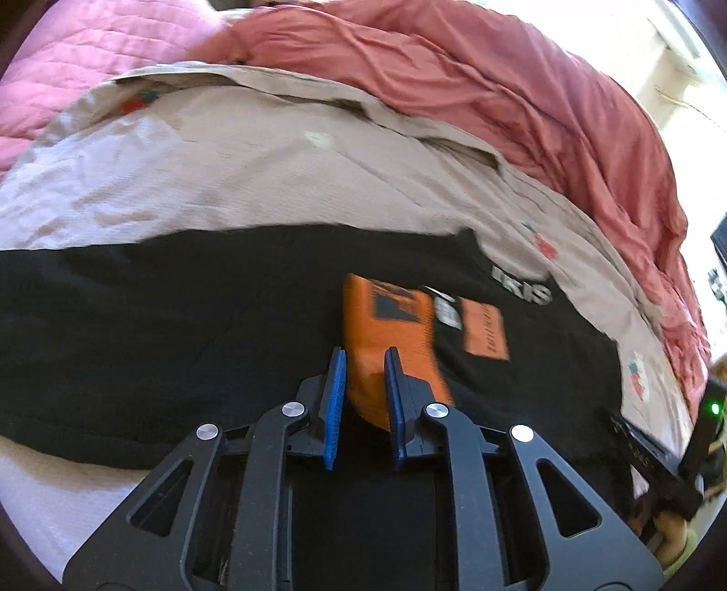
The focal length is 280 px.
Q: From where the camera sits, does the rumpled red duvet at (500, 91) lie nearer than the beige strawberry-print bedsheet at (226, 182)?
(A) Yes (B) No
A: (B) No
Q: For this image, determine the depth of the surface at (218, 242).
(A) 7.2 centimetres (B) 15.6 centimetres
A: (B) 15.6 centimetres
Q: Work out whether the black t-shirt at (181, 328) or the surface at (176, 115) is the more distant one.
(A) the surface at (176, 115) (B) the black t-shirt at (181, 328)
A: (A) the surface at (176, 115)
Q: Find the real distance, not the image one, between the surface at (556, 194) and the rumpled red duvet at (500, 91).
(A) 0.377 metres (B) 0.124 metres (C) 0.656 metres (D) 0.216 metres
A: (D) 0.216 metres
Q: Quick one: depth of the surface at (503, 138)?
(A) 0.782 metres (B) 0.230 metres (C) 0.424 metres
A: (C) 0.424 metres
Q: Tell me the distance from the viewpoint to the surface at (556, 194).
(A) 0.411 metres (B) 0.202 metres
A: (A) 0.411 metres
